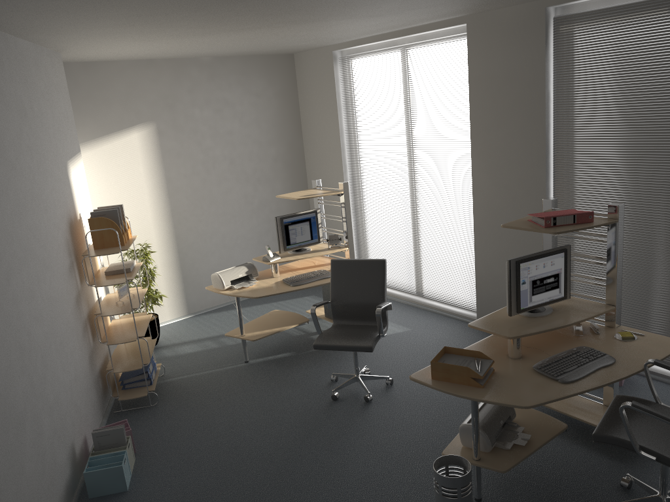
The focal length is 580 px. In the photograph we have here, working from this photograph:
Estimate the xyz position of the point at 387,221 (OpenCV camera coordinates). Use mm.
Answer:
(619, -350, 6815)

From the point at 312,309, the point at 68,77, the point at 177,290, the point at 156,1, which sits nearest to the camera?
the point at 156,1

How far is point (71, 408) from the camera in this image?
13.2 ft

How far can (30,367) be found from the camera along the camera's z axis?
3.39 m

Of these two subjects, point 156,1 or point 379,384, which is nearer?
point 156,1

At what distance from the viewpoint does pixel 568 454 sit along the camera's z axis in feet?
12.4

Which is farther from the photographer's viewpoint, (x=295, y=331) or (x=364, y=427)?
(x=295, y=331)

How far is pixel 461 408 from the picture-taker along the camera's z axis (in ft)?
14.6

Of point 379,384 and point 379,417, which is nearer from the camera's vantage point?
point 379,417

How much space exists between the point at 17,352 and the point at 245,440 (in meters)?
1.74

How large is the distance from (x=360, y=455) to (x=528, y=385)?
52.7 inches

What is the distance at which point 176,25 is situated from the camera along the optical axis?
412 cm

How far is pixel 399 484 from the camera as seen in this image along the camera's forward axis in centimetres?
366

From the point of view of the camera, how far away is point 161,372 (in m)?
5.58

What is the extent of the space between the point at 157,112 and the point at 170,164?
0.59 metres

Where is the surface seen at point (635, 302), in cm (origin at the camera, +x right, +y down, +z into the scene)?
(242, 42, 467)

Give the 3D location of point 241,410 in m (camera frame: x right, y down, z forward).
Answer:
(-0.76, 1.30, 4.74)

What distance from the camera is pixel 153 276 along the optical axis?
626 centimetres

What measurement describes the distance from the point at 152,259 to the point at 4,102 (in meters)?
2.77

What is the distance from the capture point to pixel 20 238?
3.52m

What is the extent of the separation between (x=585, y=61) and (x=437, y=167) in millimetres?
1825

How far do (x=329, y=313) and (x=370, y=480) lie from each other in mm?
2563

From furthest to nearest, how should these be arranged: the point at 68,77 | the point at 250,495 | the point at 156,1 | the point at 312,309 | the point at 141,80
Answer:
the point at 141,80, the point at 68,77, the point at 312,309, the point at 250,495, the point at 156,1
